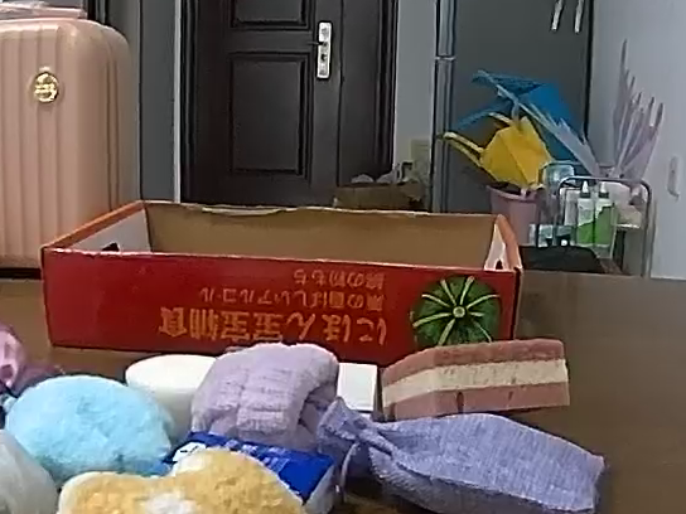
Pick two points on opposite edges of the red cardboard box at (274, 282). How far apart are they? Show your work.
Actual span: about 32.3 cm
Opposite edges: (42, 273), (518, 293)
Apparent span = sqrt((518 - 42)^2 + (293 - 273)^2) = 476 px
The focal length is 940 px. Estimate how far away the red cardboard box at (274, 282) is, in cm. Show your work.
Depth = focal length * actual span / apparent span = 940 * 32.3 / 476 = 63.8 cm
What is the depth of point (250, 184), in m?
5.179
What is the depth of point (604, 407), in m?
0.563
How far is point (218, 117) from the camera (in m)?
5.084
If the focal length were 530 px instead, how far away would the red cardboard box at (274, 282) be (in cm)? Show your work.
Depth = focal length * actual span / apparent span = 530 * 32.3 / 476 = 36.0 cm
